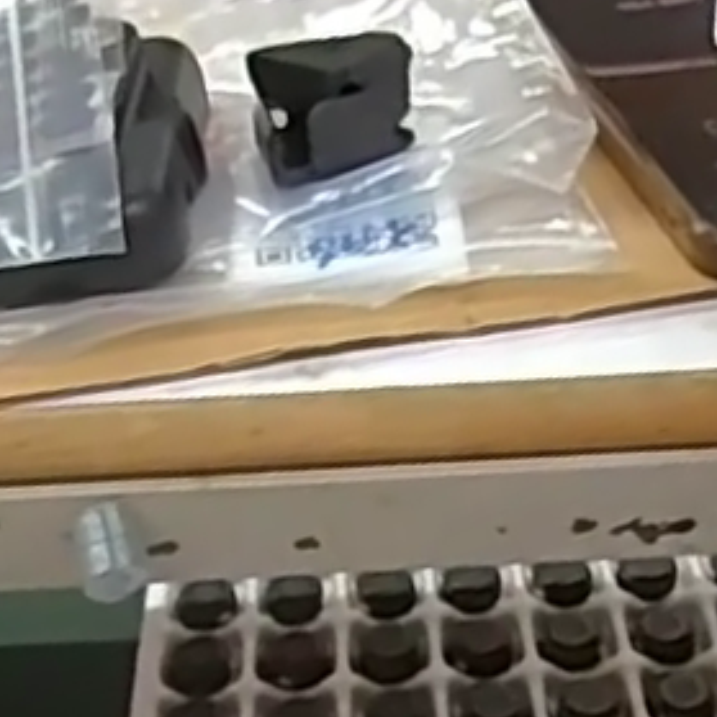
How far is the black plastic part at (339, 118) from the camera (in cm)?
36.8
